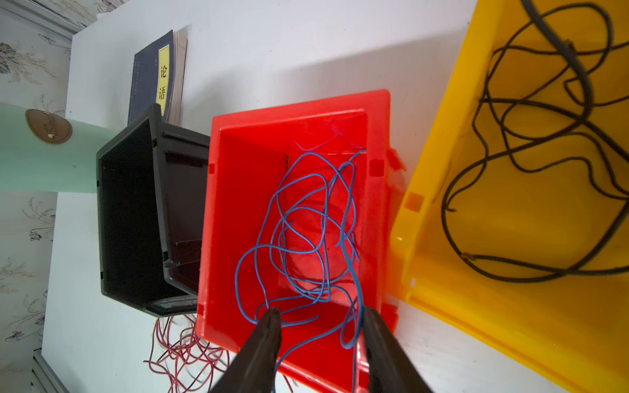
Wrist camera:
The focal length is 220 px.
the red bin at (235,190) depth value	16.7 cm
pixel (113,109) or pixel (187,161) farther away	pixel (113,109)
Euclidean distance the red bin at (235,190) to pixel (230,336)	10.1 cm
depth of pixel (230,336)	16.3 cm
